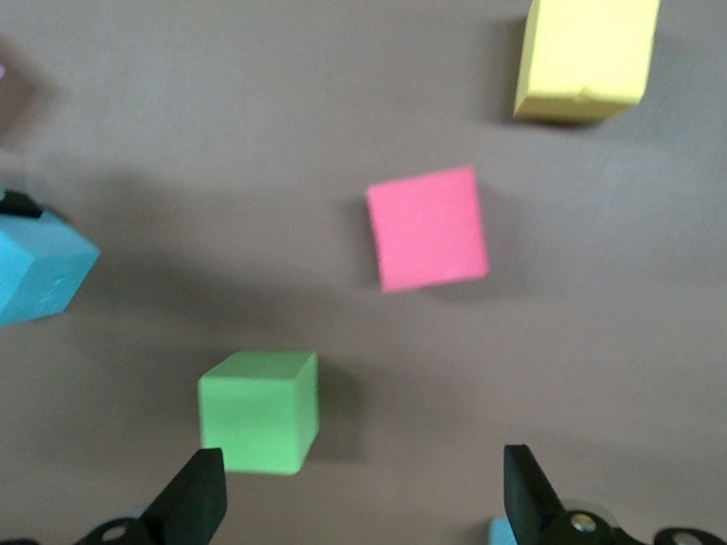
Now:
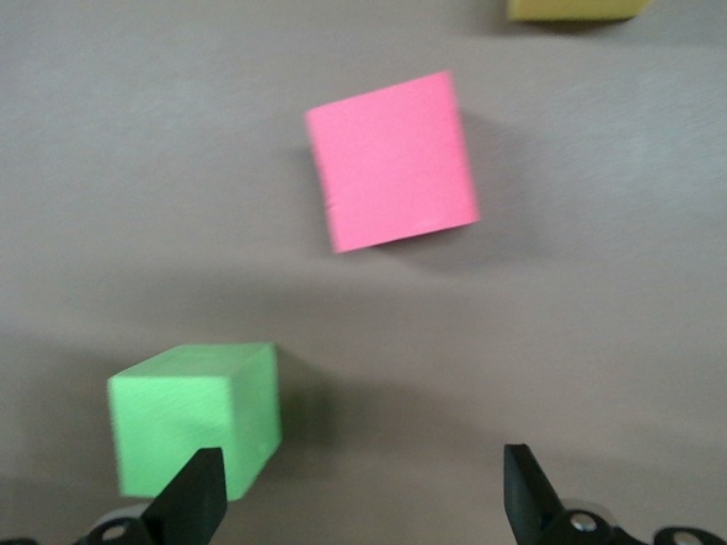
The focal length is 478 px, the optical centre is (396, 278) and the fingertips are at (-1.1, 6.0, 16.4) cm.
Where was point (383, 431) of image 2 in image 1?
[404, 421]
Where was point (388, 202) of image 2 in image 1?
[424, 257]
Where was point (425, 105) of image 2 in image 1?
[455, 189]
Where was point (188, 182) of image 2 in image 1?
[255, 222]
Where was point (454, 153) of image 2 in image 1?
[474, 224]
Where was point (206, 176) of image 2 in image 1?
[270, 218]
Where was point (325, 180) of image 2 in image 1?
[378, 238]
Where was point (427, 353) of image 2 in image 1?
[442, 362]
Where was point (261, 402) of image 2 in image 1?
[310, 398]
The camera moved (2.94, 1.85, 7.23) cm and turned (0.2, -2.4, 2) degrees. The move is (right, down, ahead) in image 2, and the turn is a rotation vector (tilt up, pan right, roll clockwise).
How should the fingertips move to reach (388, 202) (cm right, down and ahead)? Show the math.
Match in image 1: (424, 257)
Lens distortion: small
Without the rotation = (424, 257) rotated by (-0.2, 2.4, -2) degrees = (443, 257)
Shift in x = 443 - 388 = 55 px
Pixels from centre = 443 - 396 = 47 px
Depth = (focal length · move right - pixels from centre · move ahead) / shift = (478 · 2.94 - 47 · 7.23) / 55 = (1405.32 - 339.81) / 55 = 1065.51 / 55 = 19.4 cm
Right of the camera = (x - centre x) · depth / focal length = (388 - 396) · 19.4 / 478 = -0.3 cm
Down from the camera = (y - centre y) · depth / focal length = (202 - 278) · 19.4 / 478 = -3.1 cm
From the fingertips = (right, down, depth) - fingertips = (-0.3, -3.1, 19.4) - (-1.1, 6.0, 16.4) = (0.8, -9.1, 3.0) cm
Between the fingers? no
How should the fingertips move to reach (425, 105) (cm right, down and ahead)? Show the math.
Match in image 1: (455, 189)
Lens distortion: small
Without the rotation = (455, 189) rotated by (-0.2, 2.4, -2) degrees = (472, 188)
Shift in y = 188 - 105 = 83 px
Pixels from centre = 188 - 278 = -90 px
Depth = (focal length · move down - pixels from centre · move ahead) / shift = (478 · 1.85 - (-90) · 7.23) / 83 = (884.3 - (-650.7)) / 83 = 1535 / 83 = 18.5 cm
Right of the camera = (x - centre x) · depth / focal length = (425 - 396) · 18.5 / 478 = 1.1 cm
Down from the camera = (y - centre y) · depth / focal length = (105 - 278) · 18.5 / 478 = -6.7 cm
From the fingertips = (right, down, depth) - fingertips = (1.1, -6.7, 18.5) - (-1.1, 6.0, 16.4) = (2.2, -12.7, 2.1) cm
Between the fingers? no
